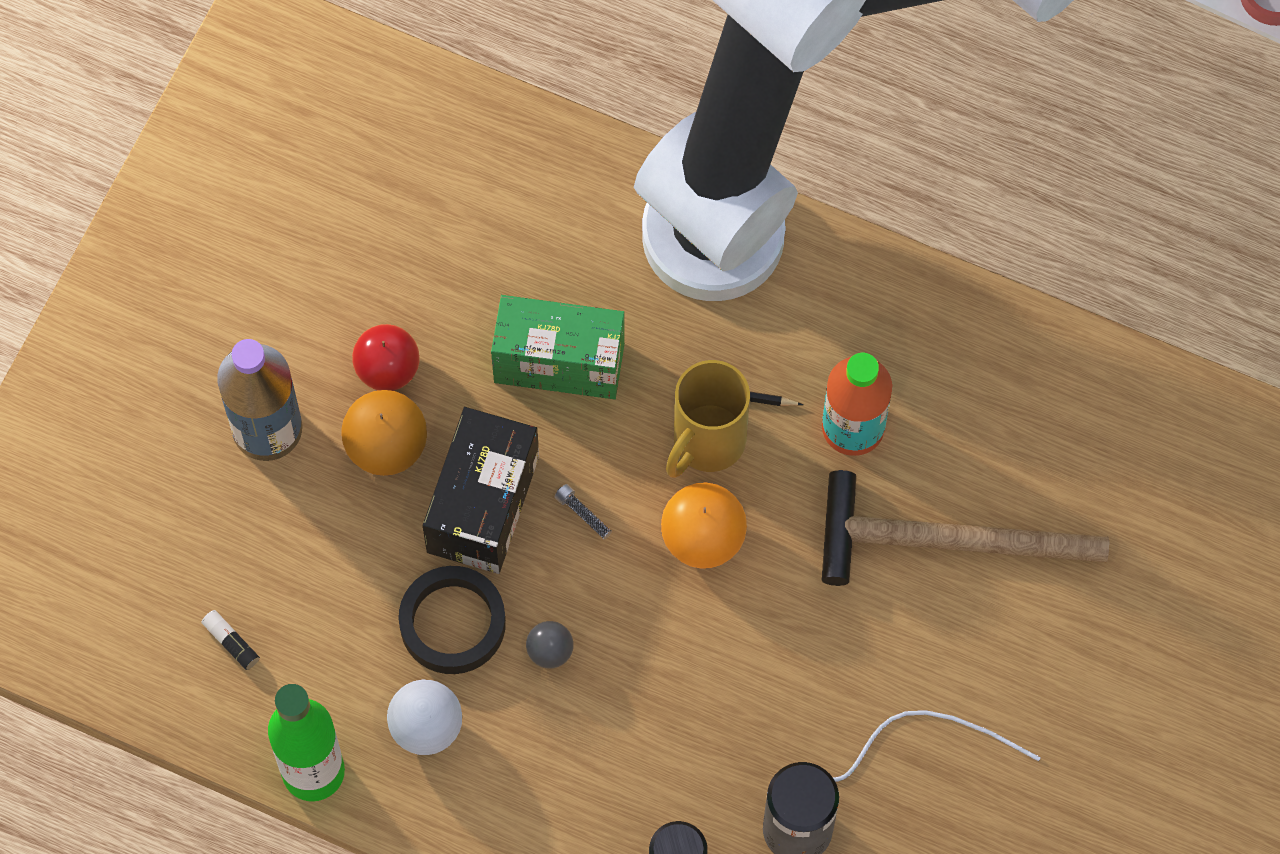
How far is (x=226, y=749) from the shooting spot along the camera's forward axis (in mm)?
3379

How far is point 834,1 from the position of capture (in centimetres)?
313.7

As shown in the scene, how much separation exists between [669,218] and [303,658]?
21.82 inches

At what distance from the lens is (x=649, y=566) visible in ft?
11.31

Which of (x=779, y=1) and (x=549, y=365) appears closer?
(x=779, y=1)

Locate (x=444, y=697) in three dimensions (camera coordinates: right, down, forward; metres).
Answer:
(-0.184, 0.254, 3.333)

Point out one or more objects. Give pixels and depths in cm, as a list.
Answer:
- box (481, 490): 338.9 cm
- bottle (856, 405): 338.3 cm

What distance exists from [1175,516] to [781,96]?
1.922 feet

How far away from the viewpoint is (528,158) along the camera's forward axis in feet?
11.83

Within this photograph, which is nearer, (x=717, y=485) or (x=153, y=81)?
(x=717, y=485)

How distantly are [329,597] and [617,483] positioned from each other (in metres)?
0.30

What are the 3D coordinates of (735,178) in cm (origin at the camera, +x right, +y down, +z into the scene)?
(9.1, -23.7, 338.3)

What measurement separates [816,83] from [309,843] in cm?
121.1

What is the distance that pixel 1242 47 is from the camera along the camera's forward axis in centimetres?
471.1

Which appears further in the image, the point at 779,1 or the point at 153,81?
the point at 153,81

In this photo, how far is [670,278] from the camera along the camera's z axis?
11.579 ft

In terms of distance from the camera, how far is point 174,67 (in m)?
4.70

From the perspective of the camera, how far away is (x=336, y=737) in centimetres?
327.9
